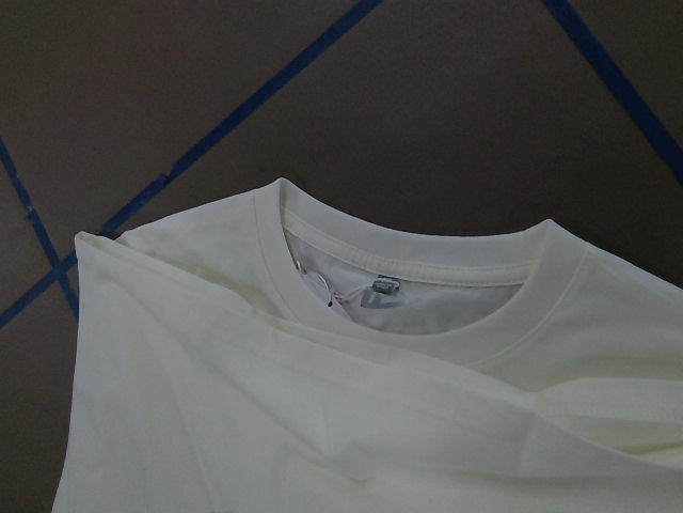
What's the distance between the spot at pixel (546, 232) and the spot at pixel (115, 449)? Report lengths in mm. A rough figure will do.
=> I'd say 343 mm.
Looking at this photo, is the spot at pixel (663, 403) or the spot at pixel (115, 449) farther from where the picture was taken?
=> The spot at pixel (115, 449) is more distant.
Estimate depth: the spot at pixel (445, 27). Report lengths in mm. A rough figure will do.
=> It's about 291 mm away.
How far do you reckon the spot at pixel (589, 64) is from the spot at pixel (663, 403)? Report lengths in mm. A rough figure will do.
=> 179 mm or so.
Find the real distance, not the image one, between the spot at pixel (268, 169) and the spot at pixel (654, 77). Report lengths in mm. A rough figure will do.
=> roughly 227 mm
